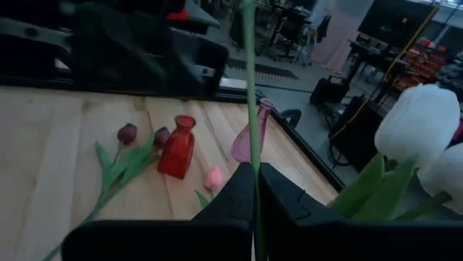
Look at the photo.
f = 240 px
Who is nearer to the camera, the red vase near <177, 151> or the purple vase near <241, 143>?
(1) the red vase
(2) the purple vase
(1) the red vase
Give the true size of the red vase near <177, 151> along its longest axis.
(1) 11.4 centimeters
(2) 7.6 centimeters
(1) 11.4 centimeters
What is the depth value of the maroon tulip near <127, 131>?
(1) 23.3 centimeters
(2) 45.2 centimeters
(2) 45.2 centimeters
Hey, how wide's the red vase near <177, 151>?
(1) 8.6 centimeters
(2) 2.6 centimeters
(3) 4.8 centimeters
(3) 4.8 centimeters
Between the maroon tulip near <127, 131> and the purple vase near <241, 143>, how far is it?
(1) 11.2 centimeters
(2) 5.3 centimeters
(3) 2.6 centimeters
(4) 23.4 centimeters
(4) 23.4 centimeters
